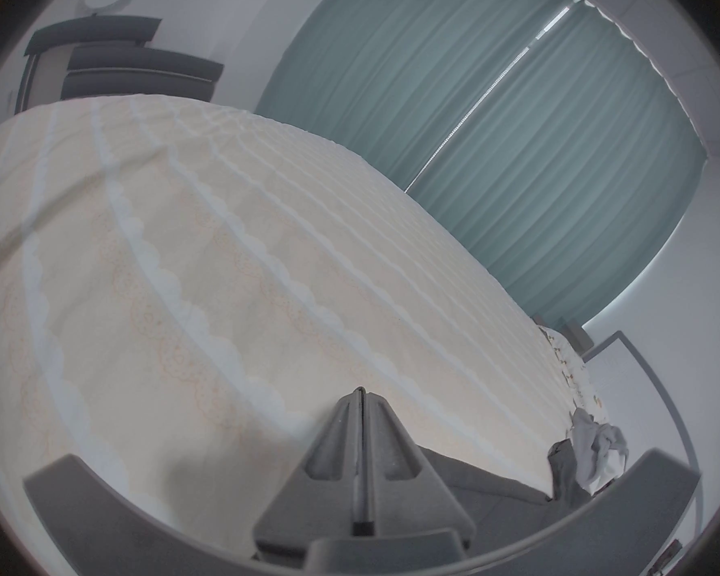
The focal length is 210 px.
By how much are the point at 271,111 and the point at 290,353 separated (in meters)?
2.345

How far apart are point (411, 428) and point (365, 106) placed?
71.29 inches

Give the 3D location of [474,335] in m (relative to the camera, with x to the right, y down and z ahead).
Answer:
(0.186, 0.077, 0.309)

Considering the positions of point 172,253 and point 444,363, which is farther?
point 444,363

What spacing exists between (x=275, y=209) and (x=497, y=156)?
1509 millimetres

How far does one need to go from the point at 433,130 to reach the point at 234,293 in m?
1.583

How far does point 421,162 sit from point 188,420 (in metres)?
1.574

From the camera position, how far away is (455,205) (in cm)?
127.3

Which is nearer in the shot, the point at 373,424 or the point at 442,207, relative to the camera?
the point at 373,424

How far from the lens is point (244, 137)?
1.021 feet

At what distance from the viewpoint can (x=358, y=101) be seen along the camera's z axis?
124.3 cm

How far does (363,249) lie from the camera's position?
26.9cm

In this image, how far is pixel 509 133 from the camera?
38.69 inches

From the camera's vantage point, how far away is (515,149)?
1.006 m

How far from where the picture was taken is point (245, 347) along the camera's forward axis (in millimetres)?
106

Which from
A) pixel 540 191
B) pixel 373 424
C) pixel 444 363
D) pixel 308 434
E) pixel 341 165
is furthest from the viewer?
pixel 540 191

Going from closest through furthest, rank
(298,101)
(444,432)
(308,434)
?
(308,434)
(444,432)
(298,101)

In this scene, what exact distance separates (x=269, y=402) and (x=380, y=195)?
59.4 cm

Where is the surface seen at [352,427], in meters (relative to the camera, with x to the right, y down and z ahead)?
(-0.003, 0.050, 0.068)

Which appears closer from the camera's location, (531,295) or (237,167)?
(237,167)

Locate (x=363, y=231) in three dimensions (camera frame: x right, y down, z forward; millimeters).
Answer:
(6, -85, 310)

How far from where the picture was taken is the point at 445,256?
0.538 metres

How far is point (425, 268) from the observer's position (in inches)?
14.24
